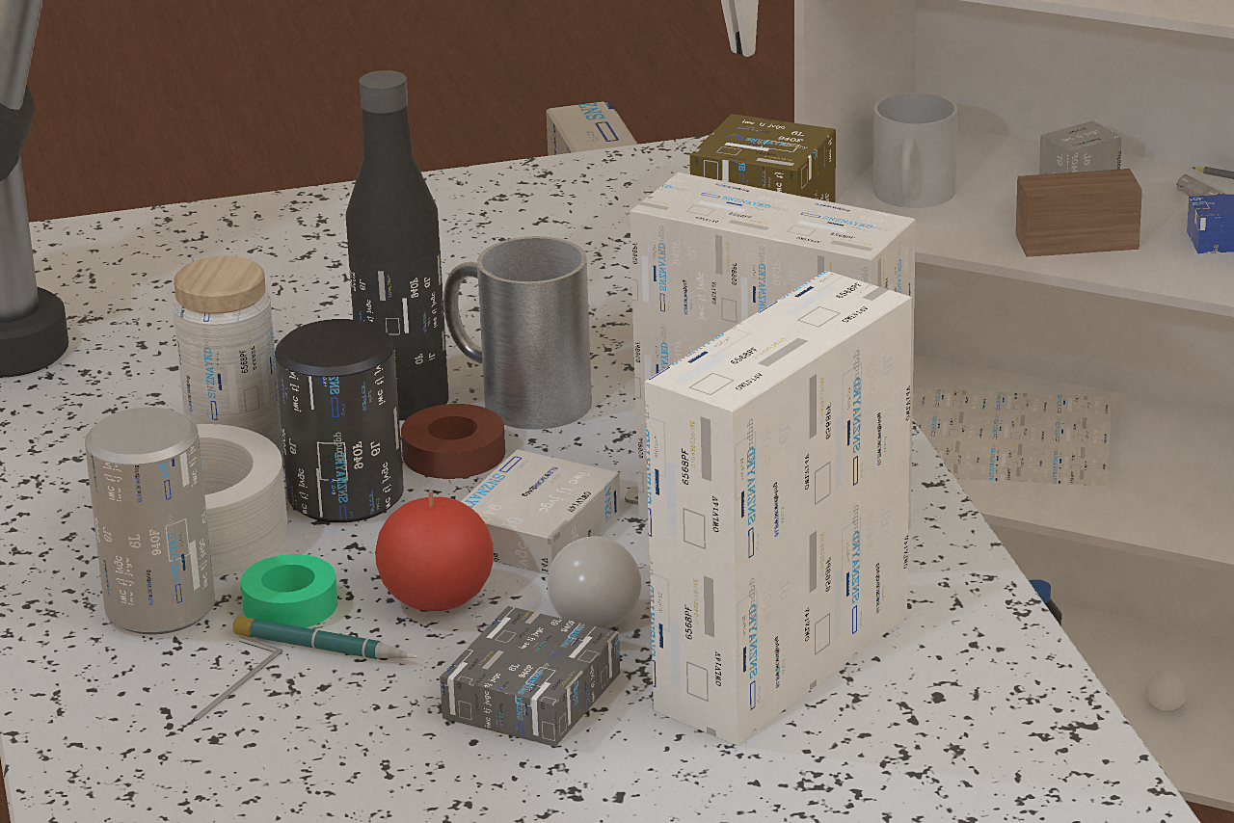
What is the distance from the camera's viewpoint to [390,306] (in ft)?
7.060

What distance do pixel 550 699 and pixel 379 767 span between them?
10.2cm

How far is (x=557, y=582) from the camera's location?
1.929m

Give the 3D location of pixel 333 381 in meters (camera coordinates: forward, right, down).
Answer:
(2.023, -0.173, -0.019)

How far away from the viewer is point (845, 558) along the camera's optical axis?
187.9 cm

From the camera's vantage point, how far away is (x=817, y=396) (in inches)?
71.08

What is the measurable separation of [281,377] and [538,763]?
34.3 cm

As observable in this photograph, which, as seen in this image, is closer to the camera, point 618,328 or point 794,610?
point 794,610

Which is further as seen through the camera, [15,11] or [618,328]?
[618,328]

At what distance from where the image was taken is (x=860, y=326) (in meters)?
1.825

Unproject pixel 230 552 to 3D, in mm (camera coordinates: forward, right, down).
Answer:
(2017, -235, 86)

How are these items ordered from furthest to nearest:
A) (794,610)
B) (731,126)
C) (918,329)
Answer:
(918,329) → (731,126) → (794,610)

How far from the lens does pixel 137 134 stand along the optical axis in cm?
493.0

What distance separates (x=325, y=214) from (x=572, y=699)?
72.8 cm

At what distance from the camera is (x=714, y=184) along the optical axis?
6.556 ft

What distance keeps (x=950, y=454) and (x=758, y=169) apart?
4.349 ft

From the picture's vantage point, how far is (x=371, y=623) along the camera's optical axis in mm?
1969
